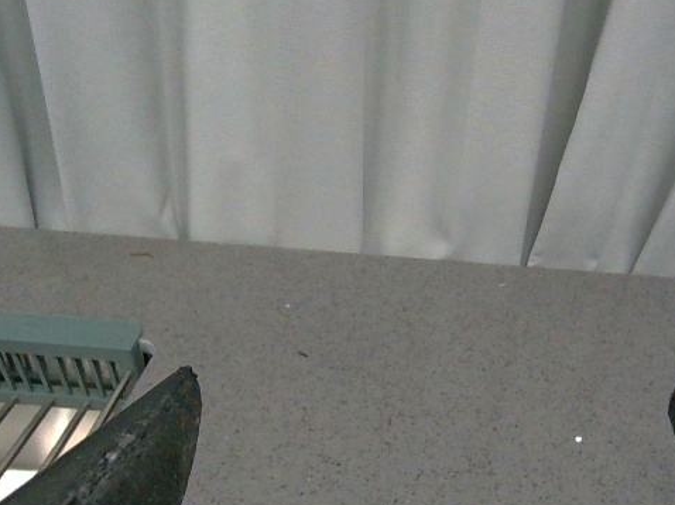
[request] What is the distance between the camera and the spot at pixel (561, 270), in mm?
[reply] Depth: 652 millimetres.
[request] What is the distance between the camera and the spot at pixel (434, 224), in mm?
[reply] Depth: 650 millimetres.
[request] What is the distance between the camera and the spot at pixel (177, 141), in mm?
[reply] Depth: 642 millimetres.
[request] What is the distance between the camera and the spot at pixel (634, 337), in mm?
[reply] Depth: 547 millimetres.
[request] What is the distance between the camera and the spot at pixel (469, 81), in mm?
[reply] Depth: 557 millimetres.
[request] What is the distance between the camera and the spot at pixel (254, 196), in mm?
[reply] Depth: 655 millimetres.
